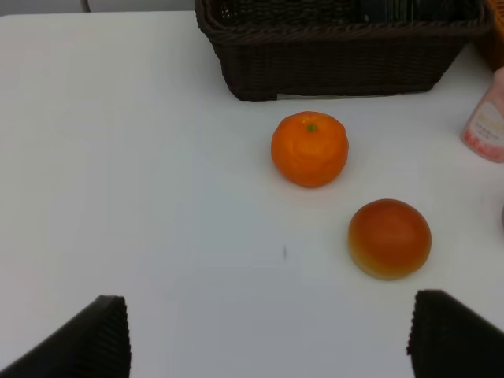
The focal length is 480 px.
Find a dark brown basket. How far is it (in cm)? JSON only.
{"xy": [305, 47], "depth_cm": 44.1}
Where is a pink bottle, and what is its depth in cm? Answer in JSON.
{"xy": [483, 131], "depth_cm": 44.0}
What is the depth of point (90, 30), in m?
0.567
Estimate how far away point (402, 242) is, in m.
0.353
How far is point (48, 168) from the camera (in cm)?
44.2
